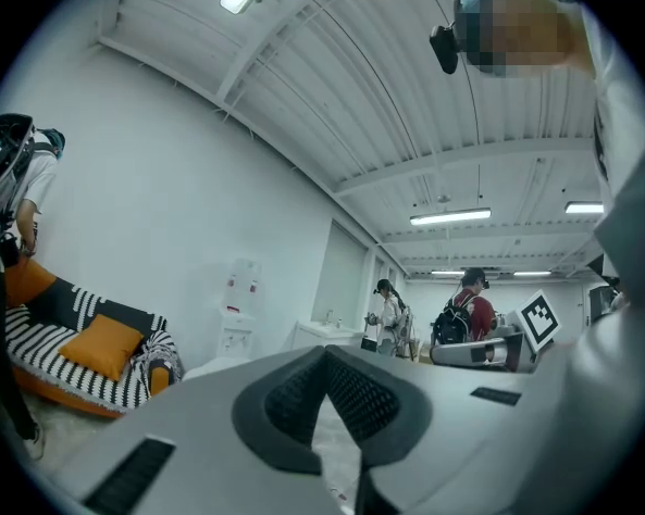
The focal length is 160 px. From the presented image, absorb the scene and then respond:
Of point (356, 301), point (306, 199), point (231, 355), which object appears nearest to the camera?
point (231, 355)

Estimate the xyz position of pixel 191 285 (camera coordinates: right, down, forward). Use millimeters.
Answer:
(-1083, 227, 1142)

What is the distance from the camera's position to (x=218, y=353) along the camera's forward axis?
99.7cm

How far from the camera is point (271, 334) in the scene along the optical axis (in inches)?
64.43

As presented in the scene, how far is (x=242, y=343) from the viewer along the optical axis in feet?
3.771

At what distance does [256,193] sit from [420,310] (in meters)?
5.049

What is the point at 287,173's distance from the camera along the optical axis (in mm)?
1901

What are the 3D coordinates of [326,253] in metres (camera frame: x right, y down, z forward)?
(0.068, -0.060, 2.558)

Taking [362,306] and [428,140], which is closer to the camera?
[428,140]

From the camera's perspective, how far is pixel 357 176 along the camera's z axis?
2.063 m

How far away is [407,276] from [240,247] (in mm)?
4727

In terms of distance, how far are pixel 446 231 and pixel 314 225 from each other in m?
2.237

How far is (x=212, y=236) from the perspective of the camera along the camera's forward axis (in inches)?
50.51

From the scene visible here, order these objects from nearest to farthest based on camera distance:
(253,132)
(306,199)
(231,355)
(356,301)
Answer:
1. (231,355)
2. (253,132)
3. (306,199)
4. (356,301)

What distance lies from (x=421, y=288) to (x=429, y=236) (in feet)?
7.733

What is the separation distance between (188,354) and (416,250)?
456.3 cm

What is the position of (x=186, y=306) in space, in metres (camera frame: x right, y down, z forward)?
(-1.121, 0.405, 1.093)

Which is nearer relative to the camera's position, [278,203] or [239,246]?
[239,246]

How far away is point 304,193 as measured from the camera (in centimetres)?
208.4

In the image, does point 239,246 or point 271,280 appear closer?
point 239,246

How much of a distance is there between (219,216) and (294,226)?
2.810 feet

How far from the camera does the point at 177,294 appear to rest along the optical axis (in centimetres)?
105.1

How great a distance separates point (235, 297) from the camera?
47.05 inches
